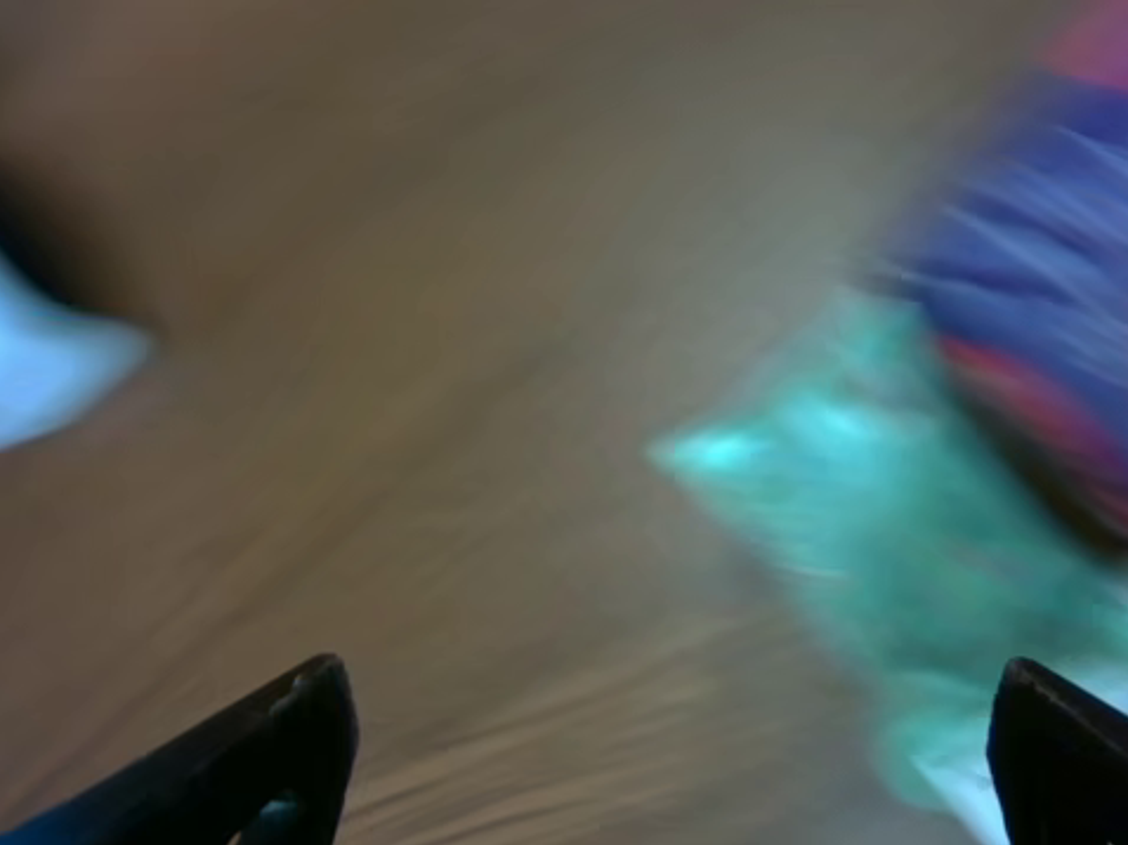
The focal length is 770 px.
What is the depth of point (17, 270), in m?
0.335
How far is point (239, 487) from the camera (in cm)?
31.1
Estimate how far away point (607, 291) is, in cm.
26.7
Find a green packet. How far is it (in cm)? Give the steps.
Pixel: (841, 463)
Endpoints: (805, 617), (1007, 470)
Span in the image = sqrt((1007 - 805)^2 + (617 - 470)^2) = 250 px
Physical span ≈ 8.0 cm
Depth = focal length * physical span / span in the image = 770 * 8.0 / 250 = 24.6 cm
